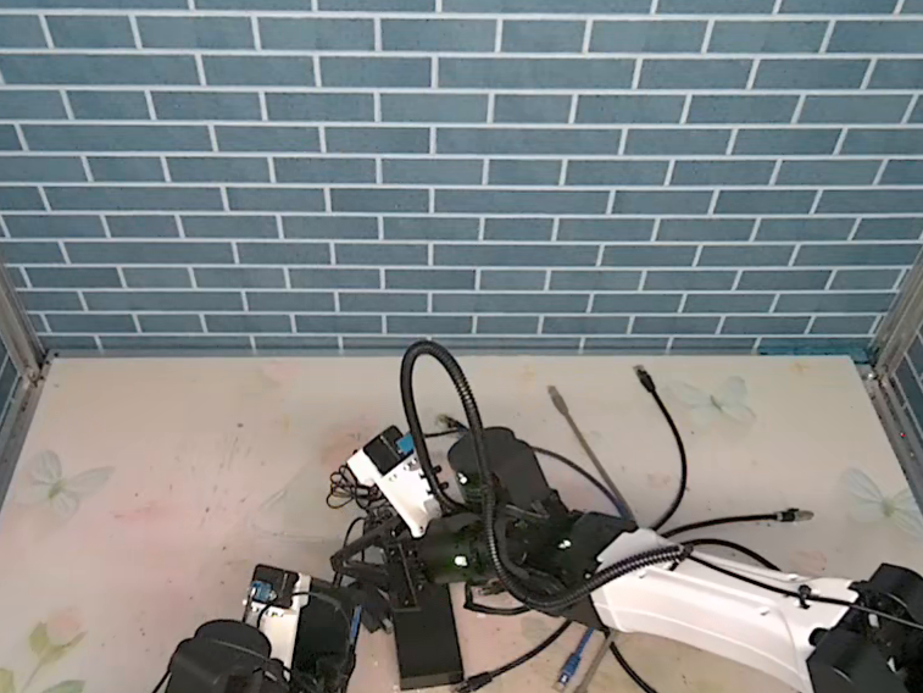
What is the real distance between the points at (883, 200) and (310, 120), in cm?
69.3
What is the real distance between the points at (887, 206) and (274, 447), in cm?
81.2
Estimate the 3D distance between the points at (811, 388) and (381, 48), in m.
0.731
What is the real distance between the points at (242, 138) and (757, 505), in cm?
75.0
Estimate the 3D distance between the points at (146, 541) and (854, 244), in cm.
95.1
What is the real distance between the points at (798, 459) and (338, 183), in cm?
66.8
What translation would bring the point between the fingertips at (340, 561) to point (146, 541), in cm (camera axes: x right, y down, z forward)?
-25.0, 0.7, 22.3
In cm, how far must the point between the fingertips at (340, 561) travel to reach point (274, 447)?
33.7
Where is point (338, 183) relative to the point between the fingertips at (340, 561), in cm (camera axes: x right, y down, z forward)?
-2.5, -41.7, 23.3
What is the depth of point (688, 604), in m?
0.590
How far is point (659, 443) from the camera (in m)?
1.156
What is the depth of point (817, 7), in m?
0.912
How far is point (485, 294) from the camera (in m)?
1.205
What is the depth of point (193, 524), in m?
1.064
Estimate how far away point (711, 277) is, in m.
1.178
